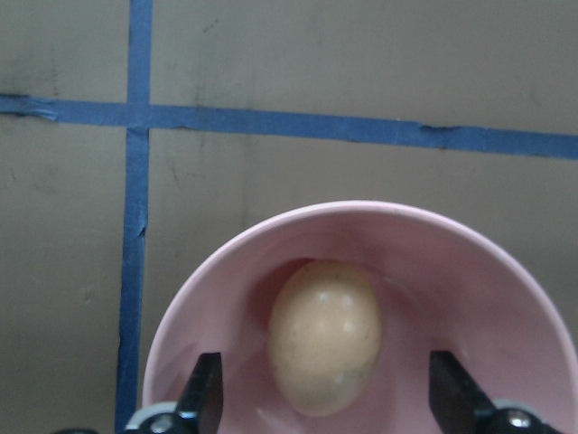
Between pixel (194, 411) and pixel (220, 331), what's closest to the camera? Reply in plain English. Pixel (194, 411), it seems.
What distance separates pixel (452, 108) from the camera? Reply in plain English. About 17.2 centimeters.
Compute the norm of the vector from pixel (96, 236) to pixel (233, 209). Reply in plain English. That's roughly 6.4 centimeters.
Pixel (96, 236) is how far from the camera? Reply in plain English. Looks like 18.8 centimeters.
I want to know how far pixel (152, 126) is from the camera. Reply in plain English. The depth is 18.2 centimeters.
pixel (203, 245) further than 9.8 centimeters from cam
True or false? true
